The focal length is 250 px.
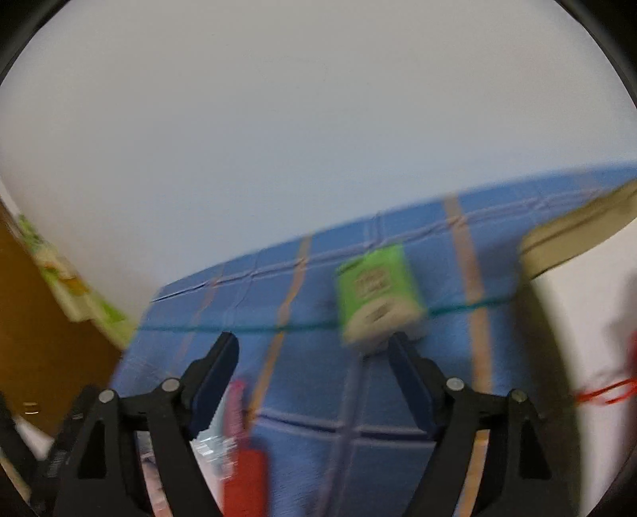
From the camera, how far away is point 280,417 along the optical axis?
6.54 inches

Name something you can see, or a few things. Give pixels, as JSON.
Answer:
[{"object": "open tin box", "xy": [573, 243]}, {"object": "green tissue pack", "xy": [376, 296]}]

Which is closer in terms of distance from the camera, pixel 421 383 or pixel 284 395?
pixel 421 383

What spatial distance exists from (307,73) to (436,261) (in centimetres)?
20.8

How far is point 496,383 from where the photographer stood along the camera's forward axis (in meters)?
0.105

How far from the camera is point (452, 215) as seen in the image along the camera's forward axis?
0.210 meters

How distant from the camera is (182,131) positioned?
0.233 m

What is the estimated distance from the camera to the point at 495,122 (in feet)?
0.521

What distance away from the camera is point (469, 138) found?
0.595ft

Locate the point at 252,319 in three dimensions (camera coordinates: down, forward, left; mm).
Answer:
(55, 262, 68)

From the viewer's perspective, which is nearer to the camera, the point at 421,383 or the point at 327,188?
the point at 421,383

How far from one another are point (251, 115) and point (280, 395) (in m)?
0.271

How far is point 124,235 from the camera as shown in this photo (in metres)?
0.412

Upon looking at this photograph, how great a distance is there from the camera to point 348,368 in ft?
0.563

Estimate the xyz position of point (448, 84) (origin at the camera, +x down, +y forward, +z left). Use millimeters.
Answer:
(-171, 150, -124)

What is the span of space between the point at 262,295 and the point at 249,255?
10.5 cm

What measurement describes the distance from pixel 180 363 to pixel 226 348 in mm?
268

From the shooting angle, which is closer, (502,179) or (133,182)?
(502,179)
